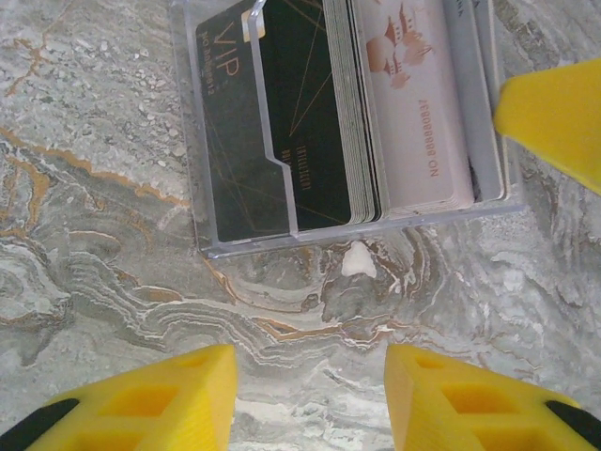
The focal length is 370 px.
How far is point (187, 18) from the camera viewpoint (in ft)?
0.498

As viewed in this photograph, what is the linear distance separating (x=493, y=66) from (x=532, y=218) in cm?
19.0

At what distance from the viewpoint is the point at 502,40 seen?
0.274 meters

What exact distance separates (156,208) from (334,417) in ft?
0.395

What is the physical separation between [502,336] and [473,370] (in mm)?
192

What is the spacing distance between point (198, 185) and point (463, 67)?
106 millimetres

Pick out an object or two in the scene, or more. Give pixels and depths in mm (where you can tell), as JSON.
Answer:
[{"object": "credit cards", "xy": [310, 113], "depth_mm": 120}, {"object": "clear plastic box", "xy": [347, 127]}]

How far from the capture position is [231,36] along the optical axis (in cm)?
13.5

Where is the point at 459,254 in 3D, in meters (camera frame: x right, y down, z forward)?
(0.094, 0.017, 0.222)

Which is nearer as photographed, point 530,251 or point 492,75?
point 492,75

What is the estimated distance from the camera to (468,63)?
123 millimetres

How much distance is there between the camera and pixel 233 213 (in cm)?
13.2

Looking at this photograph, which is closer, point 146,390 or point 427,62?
point 146,390

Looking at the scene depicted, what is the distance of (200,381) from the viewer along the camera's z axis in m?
0.070

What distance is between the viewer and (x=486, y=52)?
0.119 m

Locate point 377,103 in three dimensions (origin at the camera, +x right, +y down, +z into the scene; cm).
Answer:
(2.5, -4.3, 12.9)

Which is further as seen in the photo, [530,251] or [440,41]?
[530,251]

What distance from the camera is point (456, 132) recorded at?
5.06 inches
